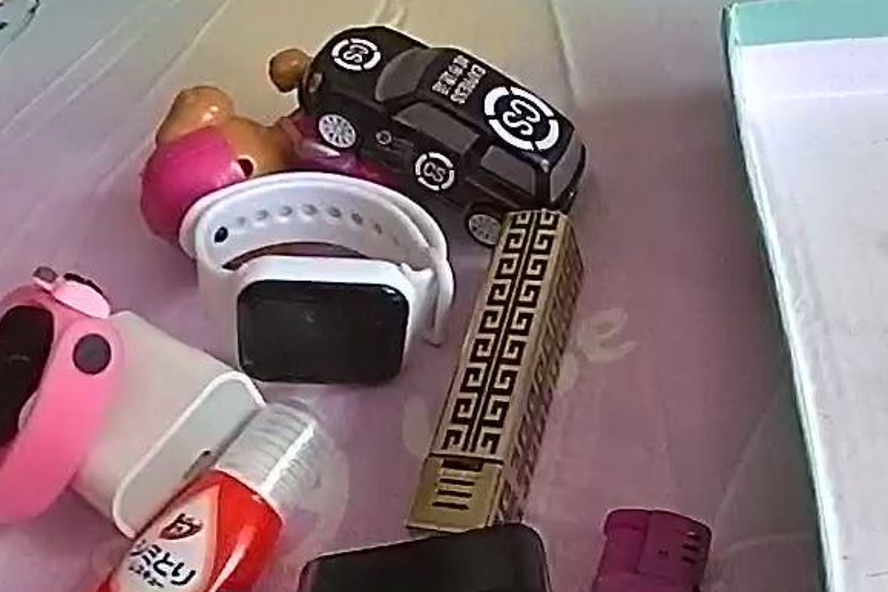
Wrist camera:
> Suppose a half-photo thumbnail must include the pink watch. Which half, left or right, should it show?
left
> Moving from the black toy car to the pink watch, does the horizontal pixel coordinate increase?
no
